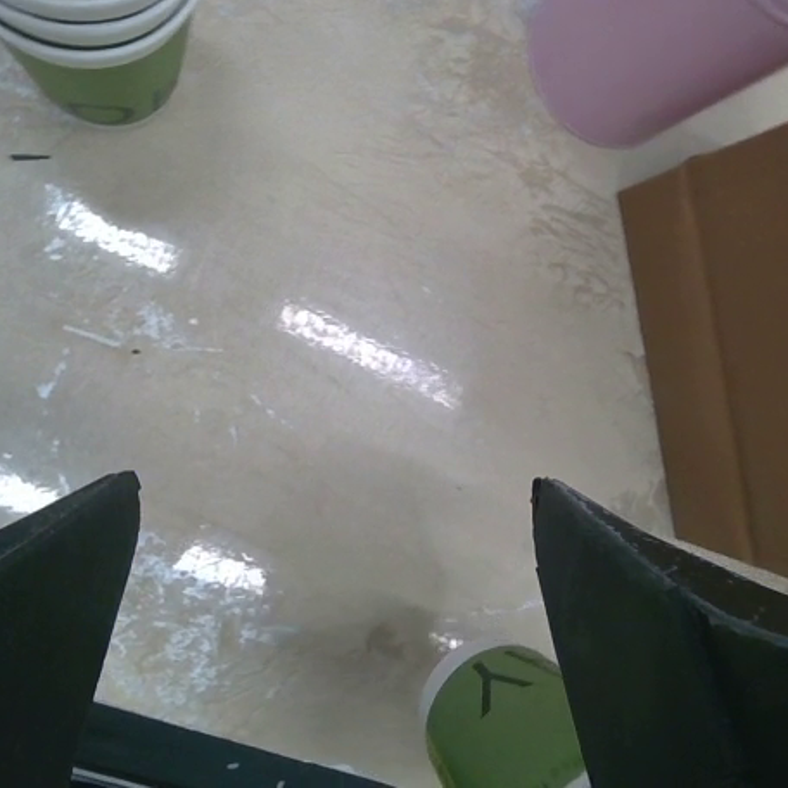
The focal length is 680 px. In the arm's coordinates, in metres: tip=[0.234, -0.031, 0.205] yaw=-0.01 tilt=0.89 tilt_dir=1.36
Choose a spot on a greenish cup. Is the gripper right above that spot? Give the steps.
Greenish cup: pixel (495, 714)
Going straight down, the gripper lands at: (255, 435)
Offset right in the picture ≈ 0.080 m
Offset up in the picture ≈ -0.098 m
Picture right, in the arm's axes = (cos(yaw), sin(yaw)) = (cos(-0.01), sin(-0.01)) = (1.000, -0.010)
Picture up, in the arm's axes = (-sin(yaw), cos(yaw)) = (0.010, 1.000)
Move = offset right × picture right + offset up × picture up = 0.080 × (1.000, -0.010) + (-0.098) × (0.010, 1.000) = (0.079, -0.099) m
New position = tip + move = (0.234, -0.031) + (0.079, -0.099) = (0.313, -0.130) m
Length of the move = √(0.079² + (-0.099)²) = 0.127 m
Lined up (within 0.02 m)? 0.127 ≥ 0.02, so no
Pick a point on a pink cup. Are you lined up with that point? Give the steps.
Pink cup: pixel (638, 49)
Going straight down, the gripper lands at: (255, 435)
Offset right in the picture ≈ 0.162 m
Offset up in the picture ≈ 0.178 m
Picture right, in the arm's axes = (cos(yaw), sin(yaw)) = (cos(-0.01), sin(-0.01)) = (1.000, -0.010)
Picture up, in the arm's axes = (-sin(yaw), cos(yaw)) = (0.010, 1.000)
Move = offset right × picture right + offset up × picture up = 0.162 × (1.000, -0.010) + 0.178 × (0.010, 1.000) = (0.164, 0.176) m
New position = tip + move = (0.234, -0.031) + (0.164, 0.176) = (0.398, 0.145) m
Length of the move = √(0.164² + 0.176²) = 0.241 m
Lined up (within 0.02 m)? 0.241 ≥ 0.02, so no
